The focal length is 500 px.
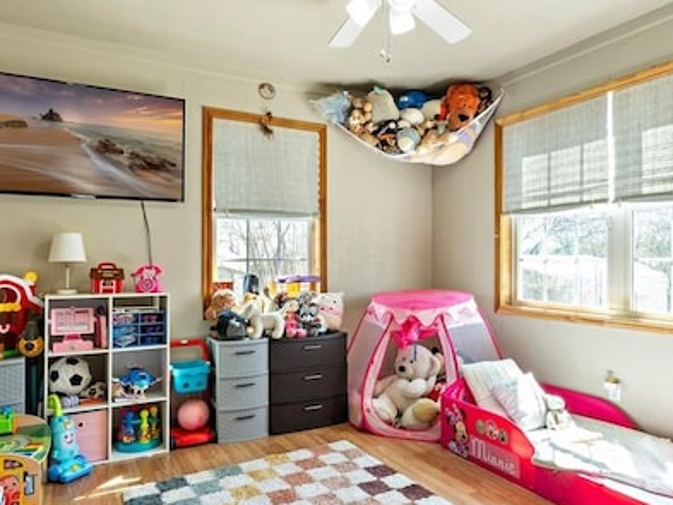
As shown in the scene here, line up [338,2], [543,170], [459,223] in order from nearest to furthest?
[338,2]
[543,170]
[459,223]

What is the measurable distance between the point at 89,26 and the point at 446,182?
2.88m

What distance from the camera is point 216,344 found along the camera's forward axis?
11.0ft

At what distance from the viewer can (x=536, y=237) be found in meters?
3.66

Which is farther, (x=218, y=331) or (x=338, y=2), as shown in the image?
(x=218, y=331)

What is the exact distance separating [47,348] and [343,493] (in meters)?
1.88

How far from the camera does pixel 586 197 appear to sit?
3.17 meters

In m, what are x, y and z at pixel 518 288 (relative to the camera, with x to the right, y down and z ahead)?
(1.40, 0.28, 3.79)

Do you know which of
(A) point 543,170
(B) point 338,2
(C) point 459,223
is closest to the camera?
(B) point 338,2

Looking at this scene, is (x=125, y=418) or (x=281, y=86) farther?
(x=281, y=86)

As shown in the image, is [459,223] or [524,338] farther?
[459,223]

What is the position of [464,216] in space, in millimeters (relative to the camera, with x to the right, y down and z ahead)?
(1089, -301, 4198)

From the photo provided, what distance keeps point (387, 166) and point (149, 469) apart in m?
2.91

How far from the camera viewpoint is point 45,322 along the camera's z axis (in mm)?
2959

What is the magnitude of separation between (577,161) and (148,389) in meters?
3.20

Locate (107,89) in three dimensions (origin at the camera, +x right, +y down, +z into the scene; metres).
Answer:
(-1.45, -1.03, 3.26)

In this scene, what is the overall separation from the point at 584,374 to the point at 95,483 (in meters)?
2.99

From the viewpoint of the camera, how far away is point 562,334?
131 inches

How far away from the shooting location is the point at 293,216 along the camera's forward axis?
3958mm

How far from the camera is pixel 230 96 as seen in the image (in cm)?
375

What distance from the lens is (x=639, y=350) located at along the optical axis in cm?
285

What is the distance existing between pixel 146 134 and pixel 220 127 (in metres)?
0.54

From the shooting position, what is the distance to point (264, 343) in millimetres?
3456
